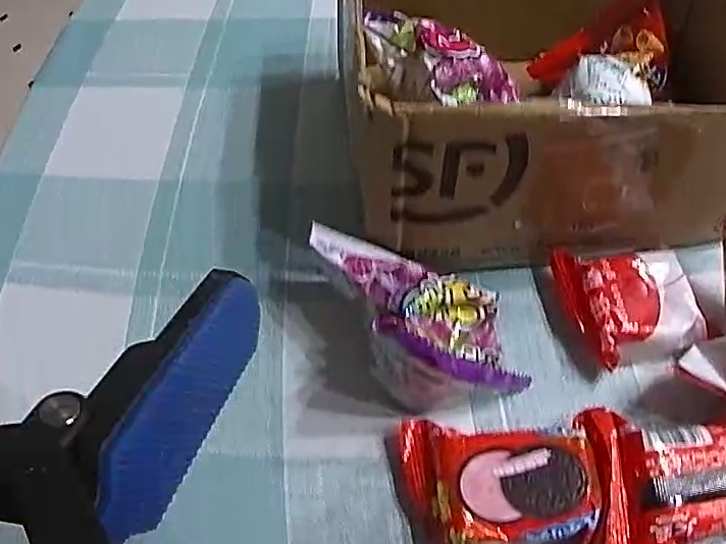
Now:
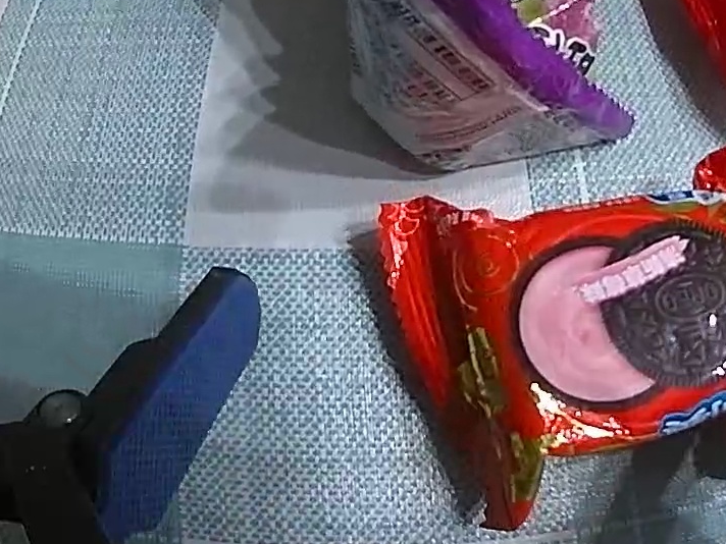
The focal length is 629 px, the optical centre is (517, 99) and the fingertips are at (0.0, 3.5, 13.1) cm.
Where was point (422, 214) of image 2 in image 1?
[422, 427]
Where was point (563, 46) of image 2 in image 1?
[480, 356]
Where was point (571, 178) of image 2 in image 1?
[497, 413]
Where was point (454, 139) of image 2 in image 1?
[429, 402]
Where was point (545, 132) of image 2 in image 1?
[479, 392]
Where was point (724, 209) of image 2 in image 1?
[574, 439]
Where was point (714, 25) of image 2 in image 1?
[580, 317]
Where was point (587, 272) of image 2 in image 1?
[496, 462]
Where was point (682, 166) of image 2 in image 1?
[561, 404]
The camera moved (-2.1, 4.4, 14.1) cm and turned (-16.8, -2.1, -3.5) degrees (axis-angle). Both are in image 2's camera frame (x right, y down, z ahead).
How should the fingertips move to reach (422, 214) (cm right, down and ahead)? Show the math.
Match in image 1: (422, 427)
Lens distortion: too large to triangulate
Depth by eye ≈ 13.7 cm
Right of the camera = (x − centre x) × depth ÷ focal length = (422 − 517) × 13.7 ÷ 629 = -2.1 cm
Down from the camera = (y − centre y) × depth ÷ focal length = (214 − 99) × 13.7 ÷ 629 = 2.5 cm
Offset = (right, down, depth) − fingertips = (-2.1, 2.5, 13.7) − (0.0, 3.5, 13.1) = (-2.1, -1.0, 0.6) cm
If I closed now, would that point be between the fingertips? maybe
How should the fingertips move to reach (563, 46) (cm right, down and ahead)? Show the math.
Match in image 1: (480, 356)
Lens distortion: too large to triangulate
Depth by eye ≈ 14.2 cm
Right of the camera = (x − centre x) × depth ÷ focal length = (563 − 517) × 14.2 ÷ 629 = 1.0 cm
Down from the camera = (y − centre y) × depth ÷ focal length = (46 − 99) × 14.2 ÷ 629 = -1.2 cm
Offset = (right, down, depth) − fingertips = (1.0, -1.2, 14.2) − (0.0, 3.5, 13.1) = (1.0, -4.7, 1.1) cm
If I closed now, would that point be between the fingertips? no
